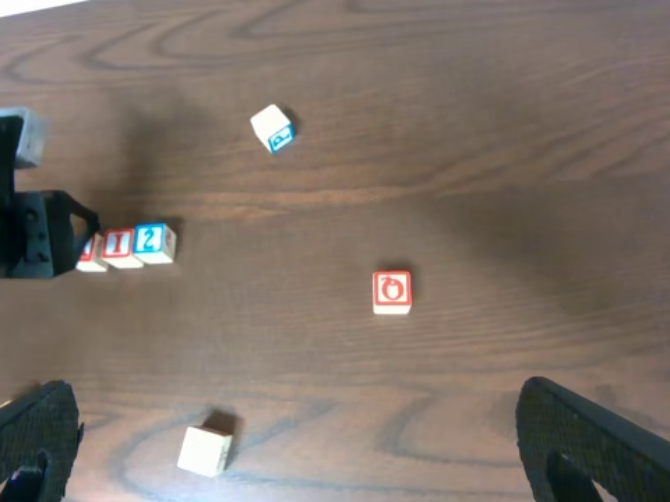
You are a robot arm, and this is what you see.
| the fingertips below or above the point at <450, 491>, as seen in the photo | above |
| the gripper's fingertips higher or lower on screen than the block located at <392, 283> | lower |
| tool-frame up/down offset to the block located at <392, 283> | down by 0.112 metres |
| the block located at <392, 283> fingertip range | 0.295 metres |
